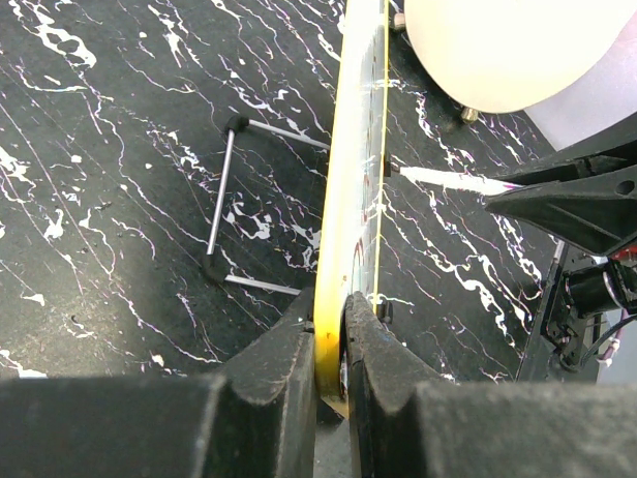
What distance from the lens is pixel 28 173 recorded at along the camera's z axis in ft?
0.993

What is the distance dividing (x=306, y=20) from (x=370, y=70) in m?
0.389

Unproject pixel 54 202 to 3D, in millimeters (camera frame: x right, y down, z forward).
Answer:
(-176, -24, 304)

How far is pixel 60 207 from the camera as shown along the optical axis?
0.305 m

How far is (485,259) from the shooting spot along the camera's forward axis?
1.739ft

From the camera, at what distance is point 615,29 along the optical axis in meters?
0.429

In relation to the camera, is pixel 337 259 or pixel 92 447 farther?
pixel 337 259

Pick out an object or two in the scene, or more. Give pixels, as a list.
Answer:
- thin metal wire stand (221,200)

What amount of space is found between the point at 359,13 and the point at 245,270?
247 mm

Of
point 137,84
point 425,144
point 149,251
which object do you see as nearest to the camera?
point 149,251

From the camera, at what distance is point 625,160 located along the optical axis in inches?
9.59

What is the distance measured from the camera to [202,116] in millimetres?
389

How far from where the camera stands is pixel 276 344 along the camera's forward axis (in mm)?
96

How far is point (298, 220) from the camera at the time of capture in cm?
40.4

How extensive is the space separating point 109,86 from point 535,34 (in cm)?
42.8

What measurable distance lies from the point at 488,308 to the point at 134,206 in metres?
0.385

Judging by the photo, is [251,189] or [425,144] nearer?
[251,189]

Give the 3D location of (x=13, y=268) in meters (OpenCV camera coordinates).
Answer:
(-0.187, 0.018, 0.280)
